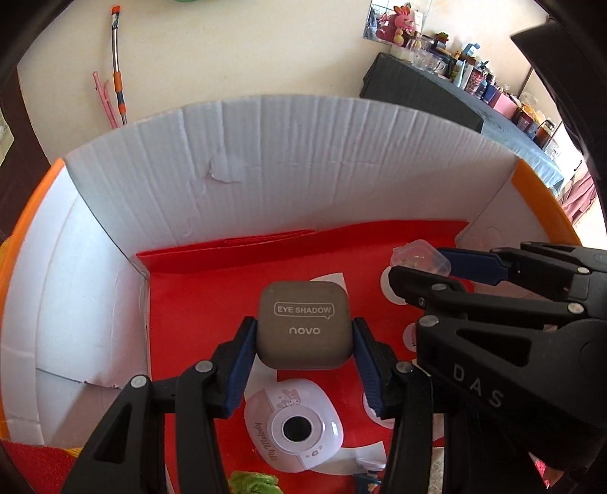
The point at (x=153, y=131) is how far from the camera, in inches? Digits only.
2.7
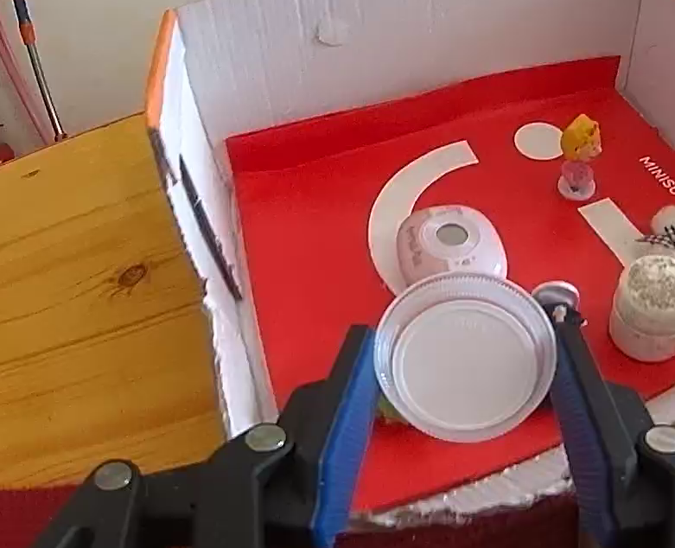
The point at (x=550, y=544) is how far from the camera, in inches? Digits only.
6.3
